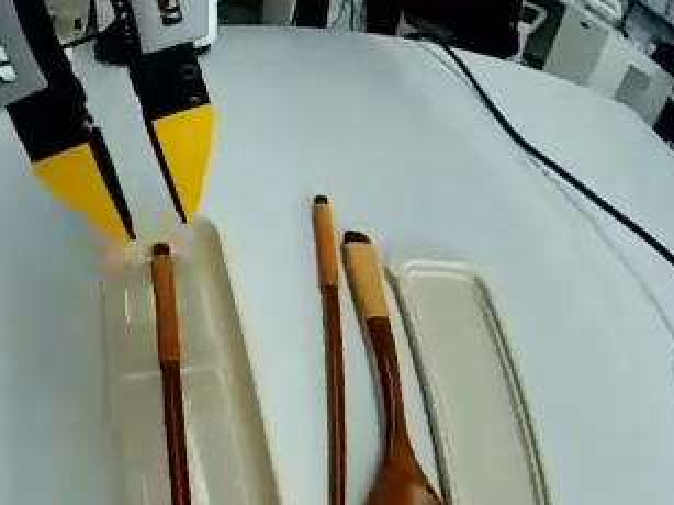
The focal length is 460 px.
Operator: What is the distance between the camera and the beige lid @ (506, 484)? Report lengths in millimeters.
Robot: Somewhere near 178 mm.
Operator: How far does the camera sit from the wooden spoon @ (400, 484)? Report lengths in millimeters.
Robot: 159 mm, roughly.
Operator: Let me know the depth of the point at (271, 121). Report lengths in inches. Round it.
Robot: Around 12 in.
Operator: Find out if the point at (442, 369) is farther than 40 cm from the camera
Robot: Nope
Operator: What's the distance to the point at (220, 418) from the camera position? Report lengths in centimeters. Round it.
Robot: That's 16 cm.
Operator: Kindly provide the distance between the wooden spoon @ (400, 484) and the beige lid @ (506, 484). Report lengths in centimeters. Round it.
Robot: Just about 6 cm.
